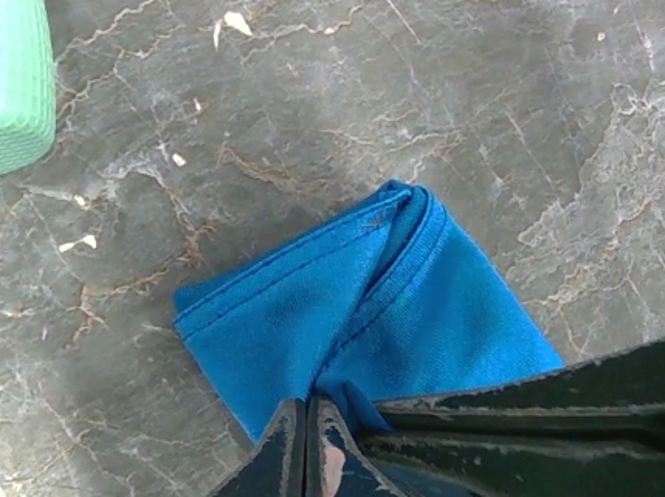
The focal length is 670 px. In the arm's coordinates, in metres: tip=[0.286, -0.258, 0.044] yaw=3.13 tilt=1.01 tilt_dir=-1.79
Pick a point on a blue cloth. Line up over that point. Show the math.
Blue cloth: at (371, 315)
Spot straight below the gripper: (270, 412)
Error right in the image ≈ 0.021 m
Error up in the image ≈ 0.025 m
Image right, in the arm's axes = (cos(yaw), sin(yaw)) = (cos(3.13), sin(3.13)) = (-1.000, 0.012)
Image up, in the arm's axes = (-sin(yaw), cos(yaw)) = (-0.012, -1.000)
Move = error right × image right + error up × image up = 0.021 × (-1.000, 0.012) + 0.025 × (-0.012, -1.000) = (-0.021, -0.025) m
Goal = tip + move = (0.286, -0.258) + (-0.021, -0.025) = (0.265, -0.283) m
Length of the move = √((-0.021)² + (-0.025)²) = 0.033 m
Lined up already (within 0.02 m)? 0.033 ≥ 0.02, so no
